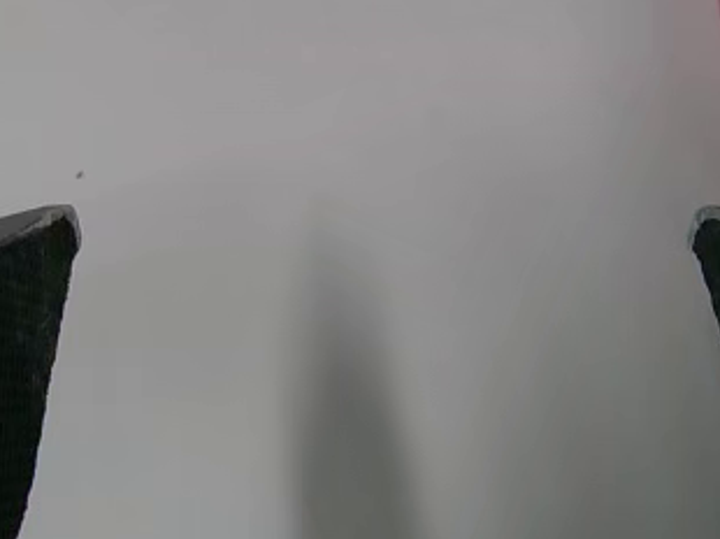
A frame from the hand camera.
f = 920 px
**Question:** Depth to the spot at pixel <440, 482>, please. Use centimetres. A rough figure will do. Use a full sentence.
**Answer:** The spot at pixel <440, 482> is at a depth of 16 cm.

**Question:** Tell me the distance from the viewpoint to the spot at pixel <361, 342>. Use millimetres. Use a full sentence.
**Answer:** The z-distance from the camera to the spot at pixel <361, 342> is 171 mm.

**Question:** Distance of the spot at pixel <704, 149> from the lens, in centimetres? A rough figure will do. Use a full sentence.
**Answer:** Seen from the camera, the spot at pixel <704, 149> lies at a depth of 19 cm.

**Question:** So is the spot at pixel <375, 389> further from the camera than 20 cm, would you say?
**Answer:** No.

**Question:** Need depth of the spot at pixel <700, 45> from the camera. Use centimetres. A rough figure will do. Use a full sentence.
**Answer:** Seen from the camera, the spot at pixel <700, 45> lies at a depth of 19 cm.

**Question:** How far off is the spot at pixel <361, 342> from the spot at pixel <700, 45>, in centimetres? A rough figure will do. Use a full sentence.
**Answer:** distance from the spot at pixel <700, 45> to the spot at pixel <361, 342> is roughly 10 cm

